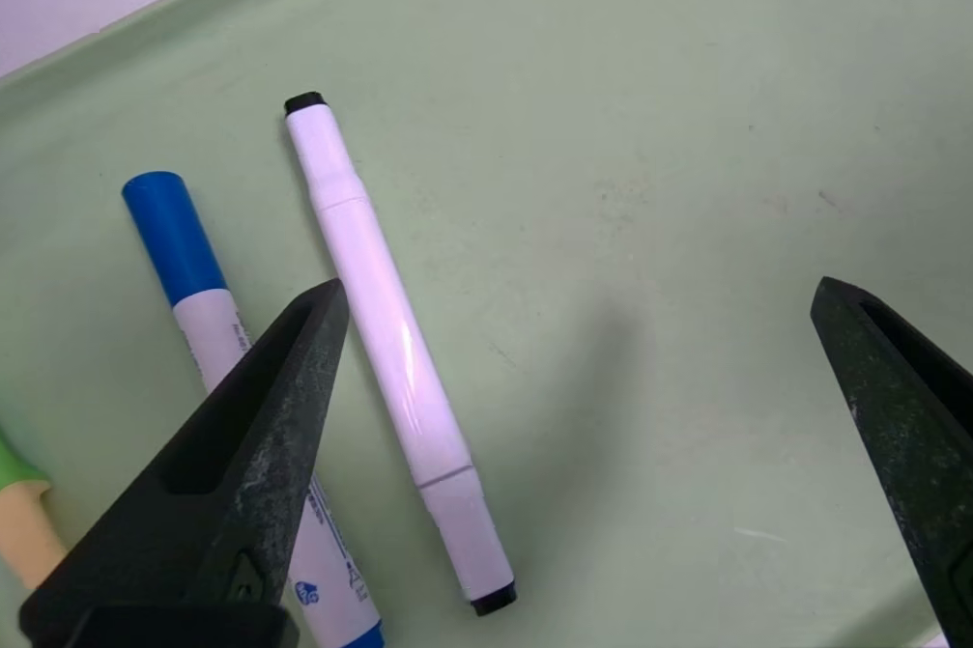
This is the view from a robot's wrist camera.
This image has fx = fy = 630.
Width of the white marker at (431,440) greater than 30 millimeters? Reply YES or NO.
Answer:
NO
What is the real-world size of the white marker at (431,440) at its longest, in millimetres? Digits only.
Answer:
157
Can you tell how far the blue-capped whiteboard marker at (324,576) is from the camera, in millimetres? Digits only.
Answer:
161
